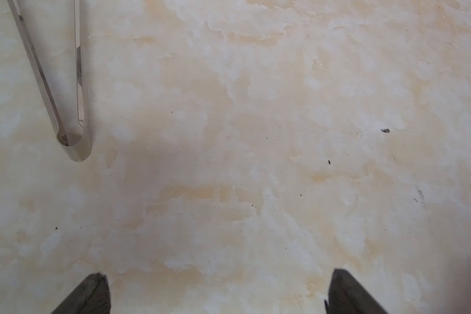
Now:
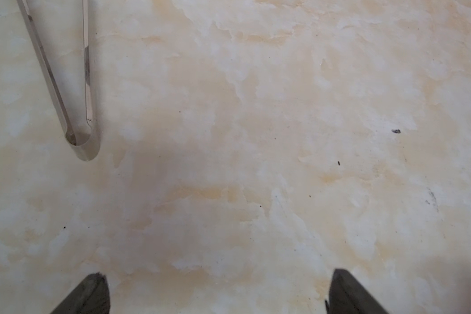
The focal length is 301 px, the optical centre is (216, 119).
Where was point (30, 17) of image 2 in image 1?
[20, 17]
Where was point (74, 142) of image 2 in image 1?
[66, 142]
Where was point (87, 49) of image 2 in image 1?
[79, 49]
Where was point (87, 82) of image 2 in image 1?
[79, 83]
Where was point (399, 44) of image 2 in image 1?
[388, 45]
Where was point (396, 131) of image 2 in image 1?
[385, 130]
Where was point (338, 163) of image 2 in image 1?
[329, 162]
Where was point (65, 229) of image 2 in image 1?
[56, 229]
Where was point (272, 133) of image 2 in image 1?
[264, 132]
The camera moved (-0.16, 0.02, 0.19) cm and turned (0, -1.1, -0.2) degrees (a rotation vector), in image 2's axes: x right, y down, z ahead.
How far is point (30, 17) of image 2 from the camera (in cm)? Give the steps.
Match in image 1: (20, 17)
Lens distortion: small, but non-square pixels can throw off triangulation
Depth by eye ≈ 24.9 cm
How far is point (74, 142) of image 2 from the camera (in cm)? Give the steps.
Match in image 1: (66, 142)
Lens distortion: small
Corrected for the turn = (66, 142) rotated by (0, 1.1, 0.2) degrees = (73, 141)
Disparity in x = 73 - 74 = -1 px, too small to triangulate
Depth by eye ≈ 20.6 cm
